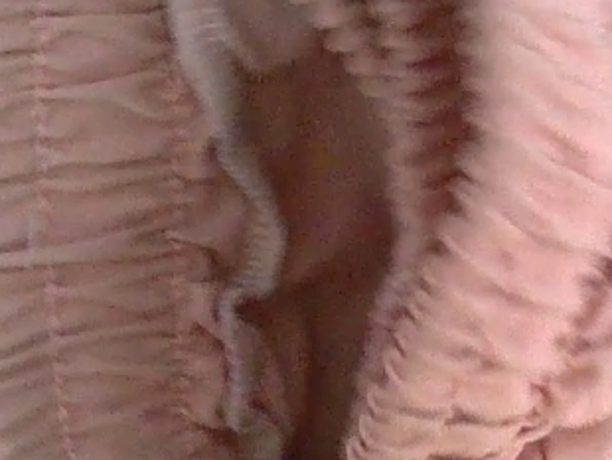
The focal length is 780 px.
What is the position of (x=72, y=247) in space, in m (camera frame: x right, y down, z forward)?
(-0.031, 0.003, 0.108)

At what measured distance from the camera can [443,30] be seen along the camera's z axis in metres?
0.084

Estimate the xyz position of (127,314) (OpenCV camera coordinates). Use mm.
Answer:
(-24, 12, 110)

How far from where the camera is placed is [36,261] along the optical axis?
108 millimetres

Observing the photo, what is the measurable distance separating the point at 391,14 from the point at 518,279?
32mm

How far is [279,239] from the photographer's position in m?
0.111

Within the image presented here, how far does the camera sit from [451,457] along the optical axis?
0.268ft

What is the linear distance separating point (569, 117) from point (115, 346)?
0.068 meters

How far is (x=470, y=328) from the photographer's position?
7.7cm

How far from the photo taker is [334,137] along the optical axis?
0.362ft

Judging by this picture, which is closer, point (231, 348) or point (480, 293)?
point (480, 293)

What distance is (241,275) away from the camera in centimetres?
11.2

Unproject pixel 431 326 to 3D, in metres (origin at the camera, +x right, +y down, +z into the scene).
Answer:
(0.013, 0.010, 0.077)

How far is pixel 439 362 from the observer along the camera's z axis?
77 millimetres

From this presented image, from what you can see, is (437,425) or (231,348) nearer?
(437,425)

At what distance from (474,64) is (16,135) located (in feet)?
0.203

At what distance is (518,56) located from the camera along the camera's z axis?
7.8 cm

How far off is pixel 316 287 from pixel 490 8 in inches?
1.96

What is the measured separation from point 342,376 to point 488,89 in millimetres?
52

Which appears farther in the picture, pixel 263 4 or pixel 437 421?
pixel 263 4
